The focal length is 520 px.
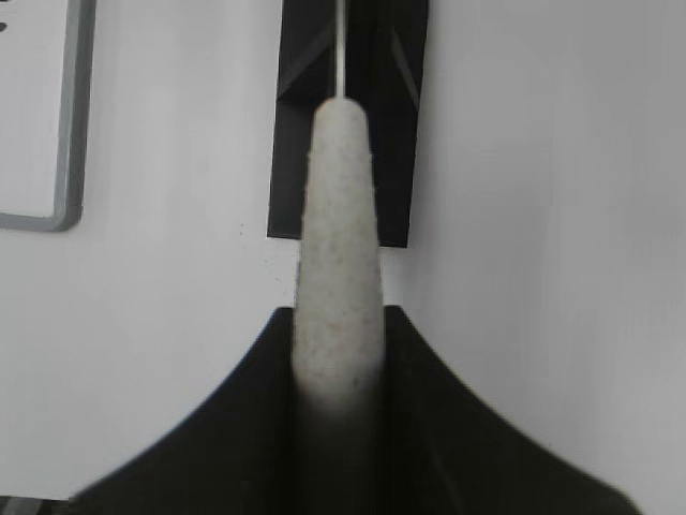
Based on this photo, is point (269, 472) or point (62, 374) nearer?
point (269, 472)

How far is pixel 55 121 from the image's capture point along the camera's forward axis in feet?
0.909

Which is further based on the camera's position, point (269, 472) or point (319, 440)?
point (319, 440)

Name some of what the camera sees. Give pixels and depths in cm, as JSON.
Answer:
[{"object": "knife", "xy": [338, 247], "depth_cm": 10.3}]

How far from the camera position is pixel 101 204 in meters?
0.284

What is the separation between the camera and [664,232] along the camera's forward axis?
0.298m

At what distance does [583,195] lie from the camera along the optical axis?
0.294 meters

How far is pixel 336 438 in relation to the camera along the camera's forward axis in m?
0.089

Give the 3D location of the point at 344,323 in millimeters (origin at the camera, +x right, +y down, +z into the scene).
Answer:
(0, 16, 96)

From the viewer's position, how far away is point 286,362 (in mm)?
94

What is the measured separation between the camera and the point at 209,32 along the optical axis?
280mm

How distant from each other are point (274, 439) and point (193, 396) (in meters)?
0.240

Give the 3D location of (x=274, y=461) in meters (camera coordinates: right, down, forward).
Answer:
(-0.010, 0.031, 0.074)

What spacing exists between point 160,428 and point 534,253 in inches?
9.09

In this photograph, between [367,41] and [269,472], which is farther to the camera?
[367,41]

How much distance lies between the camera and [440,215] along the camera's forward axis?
292 millimetres

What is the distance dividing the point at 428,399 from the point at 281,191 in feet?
0.705

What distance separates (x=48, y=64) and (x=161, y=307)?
13.9cm
